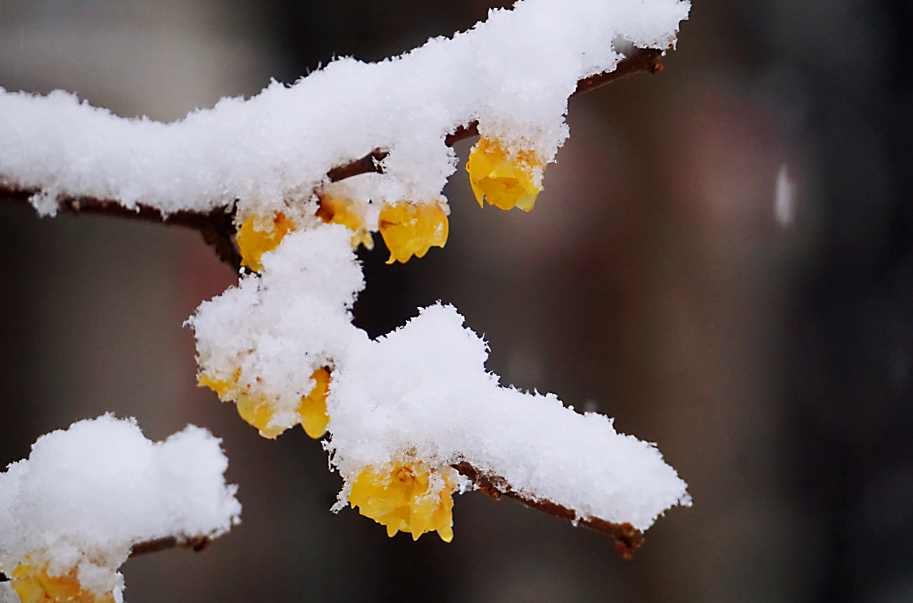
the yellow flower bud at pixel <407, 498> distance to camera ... 147 millimeters
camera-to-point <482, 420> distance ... 150 millimeters
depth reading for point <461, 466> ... 149 millimeters
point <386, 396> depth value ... 155 millimeters
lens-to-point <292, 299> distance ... 177 millimeters
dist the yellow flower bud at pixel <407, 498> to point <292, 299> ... 53 millimeters
